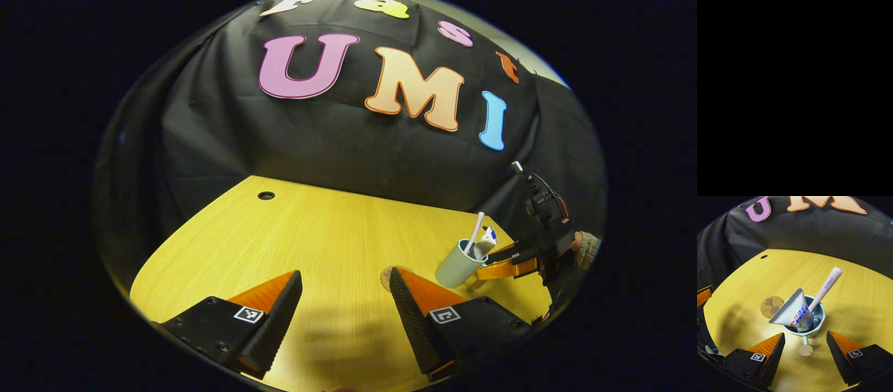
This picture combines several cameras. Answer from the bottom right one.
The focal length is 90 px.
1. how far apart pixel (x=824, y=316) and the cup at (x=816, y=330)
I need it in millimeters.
29
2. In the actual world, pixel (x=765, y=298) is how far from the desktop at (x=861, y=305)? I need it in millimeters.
330
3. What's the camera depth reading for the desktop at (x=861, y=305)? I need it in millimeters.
211
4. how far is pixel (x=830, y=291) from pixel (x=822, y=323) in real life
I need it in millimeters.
182
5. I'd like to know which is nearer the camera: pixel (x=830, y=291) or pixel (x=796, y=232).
pixel (x=830, y=291)
